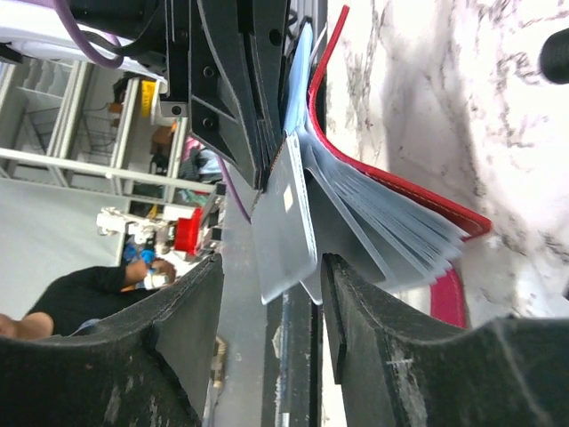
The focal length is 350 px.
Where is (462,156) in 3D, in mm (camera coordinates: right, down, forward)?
(94, -32, 186)

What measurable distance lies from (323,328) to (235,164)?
0.187 meters

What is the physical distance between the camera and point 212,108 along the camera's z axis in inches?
7.86

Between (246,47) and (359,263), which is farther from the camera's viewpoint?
(246,47)

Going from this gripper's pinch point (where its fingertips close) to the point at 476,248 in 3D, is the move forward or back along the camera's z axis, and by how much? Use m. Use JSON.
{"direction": "forward", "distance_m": 0.021}

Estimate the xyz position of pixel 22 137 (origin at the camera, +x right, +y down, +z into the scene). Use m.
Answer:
(-1.600, -0.475, 2.080)

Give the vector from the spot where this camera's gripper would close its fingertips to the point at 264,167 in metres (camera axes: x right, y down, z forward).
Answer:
(-0.005, -0.043, 0.020)

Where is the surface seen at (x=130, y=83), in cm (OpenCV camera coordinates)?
(-100.1, -84.7, 220.3)

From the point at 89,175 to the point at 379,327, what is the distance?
8.580 feet

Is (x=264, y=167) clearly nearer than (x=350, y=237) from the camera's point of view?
No

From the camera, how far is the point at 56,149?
6.435 feet

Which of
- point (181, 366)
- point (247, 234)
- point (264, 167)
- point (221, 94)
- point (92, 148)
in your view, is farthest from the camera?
point (92, 148)

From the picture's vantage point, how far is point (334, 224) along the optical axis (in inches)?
5.87

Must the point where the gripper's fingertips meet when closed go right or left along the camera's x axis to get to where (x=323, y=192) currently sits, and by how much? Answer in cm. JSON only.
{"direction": "right", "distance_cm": 2.0}

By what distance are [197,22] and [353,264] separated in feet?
0.499

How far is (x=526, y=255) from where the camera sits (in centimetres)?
14.6

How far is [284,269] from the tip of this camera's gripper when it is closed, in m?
0.006

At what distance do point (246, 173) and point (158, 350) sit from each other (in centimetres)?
11.5

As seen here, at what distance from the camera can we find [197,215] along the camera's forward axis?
1.137m

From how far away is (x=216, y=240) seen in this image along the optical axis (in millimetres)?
859

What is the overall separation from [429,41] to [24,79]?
2527mm

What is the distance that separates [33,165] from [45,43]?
91.61 inches

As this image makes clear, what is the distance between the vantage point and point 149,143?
2359 millimetres

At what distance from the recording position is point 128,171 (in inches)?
79.39

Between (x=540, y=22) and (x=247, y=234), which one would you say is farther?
(x=247, y=234)

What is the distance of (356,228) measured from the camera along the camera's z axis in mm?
138

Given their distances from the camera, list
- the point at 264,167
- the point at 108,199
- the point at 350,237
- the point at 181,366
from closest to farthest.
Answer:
1. the point at 181,366
2. the point at 350,237
3. the point at 264,167
4. the point at 108,199
